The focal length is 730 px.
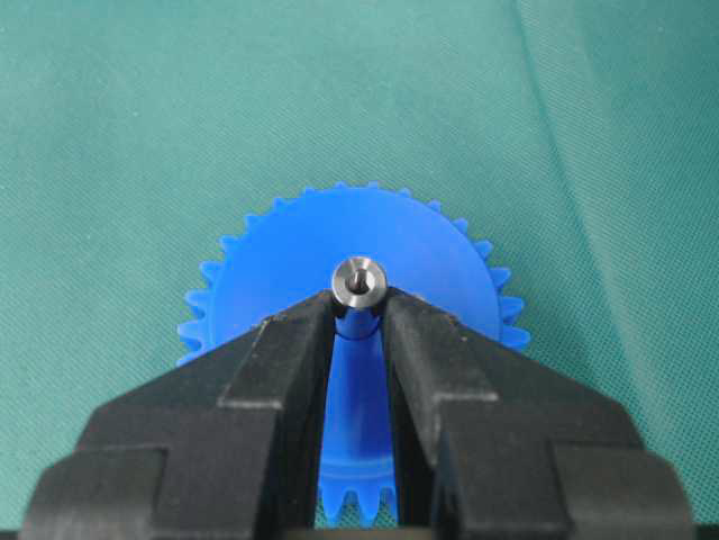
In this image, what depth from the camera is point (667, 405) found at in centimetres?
19.8

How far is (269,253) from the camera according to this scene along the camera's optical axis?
0.17 meters

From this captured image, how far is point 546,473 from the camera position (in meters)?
0.08

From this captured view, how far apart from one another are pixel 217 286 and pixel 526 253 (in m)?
0.10

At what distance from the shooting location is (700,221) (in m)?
0.22

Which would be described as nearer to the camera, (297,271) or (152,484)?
(152,484)

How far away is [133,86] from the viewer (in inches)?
9.34

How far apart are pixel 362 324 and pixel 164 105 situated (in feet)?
0.38

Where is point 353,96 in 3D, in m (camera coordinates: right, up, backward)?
(-0.001, 0.059, -0.236)

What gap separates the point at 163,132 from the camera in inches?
9.08

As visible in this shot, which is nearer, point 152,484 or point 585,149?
point 152,484

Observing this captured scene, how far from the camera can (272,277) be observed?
0.557 feet

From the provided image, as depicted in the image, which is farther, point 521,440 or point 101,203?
point 101,203

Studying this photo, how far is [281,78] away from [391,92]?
0.119ft

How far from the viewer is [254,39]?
244 millimetres

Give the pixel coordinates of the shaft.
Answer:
(357,282)

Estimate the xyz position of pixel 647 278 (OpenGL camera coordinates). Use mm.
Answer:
(85, 1, -212)

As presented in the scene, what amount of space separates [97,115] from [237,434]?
181mm
